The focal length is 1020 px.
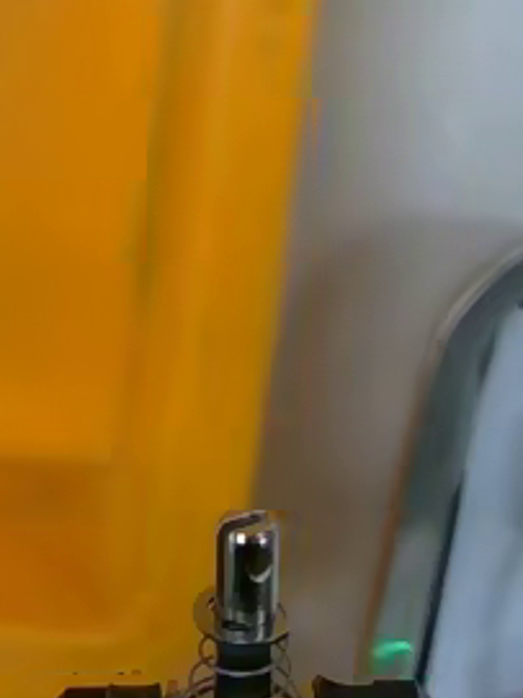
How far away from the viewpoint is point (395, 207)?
0.778 ft

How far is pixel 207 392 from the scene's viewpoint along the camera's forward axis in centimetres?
17.5

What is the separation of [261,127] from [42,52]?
7.8cm

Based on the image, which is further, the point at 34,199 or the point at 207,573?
the point at 34,199

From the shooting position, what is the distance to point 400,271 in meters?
0.241

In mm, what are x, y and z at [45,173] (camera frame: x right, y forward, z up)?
(-49, 225, 40)

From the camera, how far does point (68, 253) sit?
0.758 feet

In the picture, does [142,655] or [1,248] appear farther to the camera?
[1,248]

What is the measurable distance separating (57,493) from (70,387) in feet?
0.080

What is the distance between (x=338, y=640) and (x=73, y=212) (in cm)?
12.7

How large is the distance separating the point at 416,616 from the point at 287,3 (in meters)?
0.145

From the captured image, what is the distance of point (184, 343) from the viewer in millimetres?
173

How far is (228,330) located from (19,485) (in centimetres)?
8.6

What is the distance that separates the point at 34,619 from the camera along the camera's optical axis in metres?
0.188

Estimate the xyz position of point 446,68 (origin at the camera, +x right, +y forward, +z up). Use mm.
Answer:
(43, 229, 65)

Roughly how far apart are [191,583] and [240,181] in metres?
0.072

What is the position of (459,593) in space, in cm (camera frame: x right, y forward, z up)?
(5.0, 26.5, -6.1)

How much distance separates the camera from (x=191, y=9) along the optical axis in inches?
8.49

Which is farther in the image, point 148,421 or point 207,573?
point 148,421

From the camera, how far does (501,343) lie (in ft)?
0.809

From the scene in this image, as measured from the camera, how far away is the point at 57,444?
243mm
